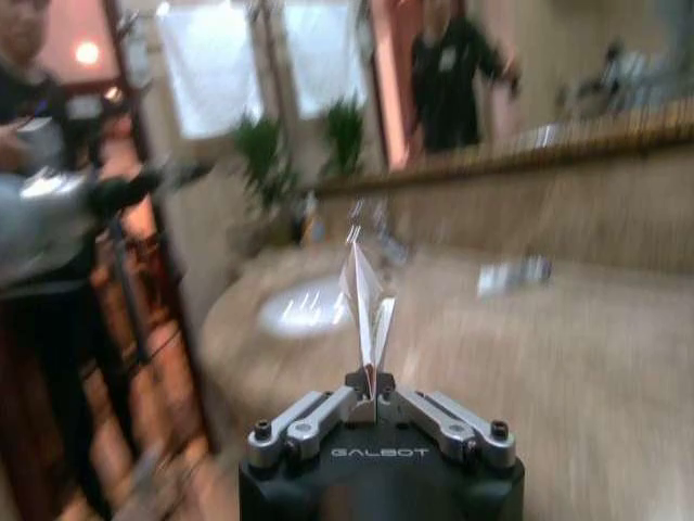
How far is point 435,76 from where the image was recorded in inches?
64.95

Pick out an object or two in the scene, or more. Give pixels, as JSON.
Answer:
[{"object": "packet", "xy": [367, 309]}]

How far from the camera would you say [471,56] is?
1.601m

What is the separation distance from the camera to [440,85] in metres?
1.647

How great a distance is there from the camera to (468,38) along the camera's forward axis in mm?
1586

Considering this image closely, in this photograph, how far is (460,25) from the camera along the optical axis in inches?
62.21

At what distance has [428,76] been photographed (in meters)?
1.665

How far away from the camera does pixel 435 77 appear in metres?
1.650
